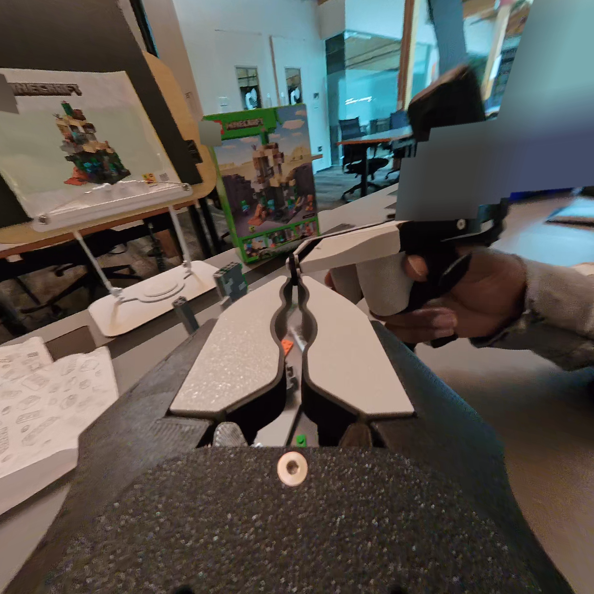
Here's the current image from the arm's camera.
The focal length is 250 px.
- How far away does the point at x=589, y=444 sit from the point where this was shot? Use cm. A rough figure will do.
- approximately 19 cm
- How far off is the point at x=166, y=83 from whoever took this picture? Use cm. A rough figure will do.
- approximately 42 cm
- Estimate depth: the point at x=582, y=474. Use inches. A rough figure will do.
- approximately 7 in
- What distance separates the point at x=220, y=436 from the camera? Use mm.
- approximately 57 mm
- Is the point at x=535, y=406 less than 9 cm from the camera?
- no
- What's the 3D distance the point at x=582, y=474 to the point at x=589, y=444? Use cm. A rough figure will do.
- approximately 3 cm
